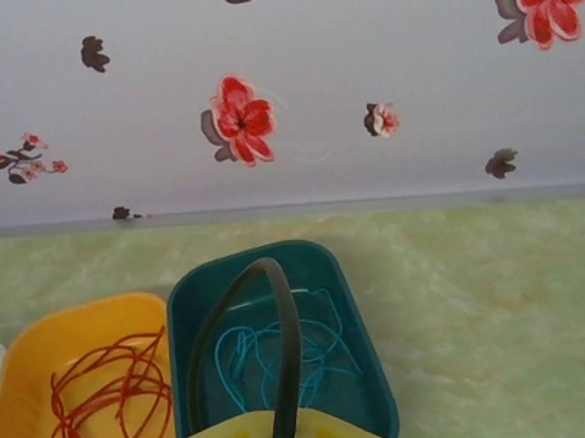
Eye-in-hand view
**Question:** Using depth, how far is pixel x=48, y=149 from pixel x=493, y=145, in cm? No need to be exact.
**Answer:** 53 cm.

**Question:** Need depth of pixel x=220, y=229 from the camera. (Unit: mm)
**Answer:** 684 mm.

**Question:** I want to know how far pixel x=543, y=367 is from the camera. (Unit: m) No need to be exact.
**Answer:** 0.48 m.

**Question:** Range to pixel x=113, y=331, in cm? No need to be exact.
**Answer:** 56 cm.

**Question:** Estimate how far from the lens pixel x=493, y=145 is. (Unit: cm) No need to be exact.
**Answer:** 62 cm.

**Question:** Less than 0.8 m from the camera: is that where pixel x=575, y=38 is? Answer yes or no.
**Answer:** Yes.

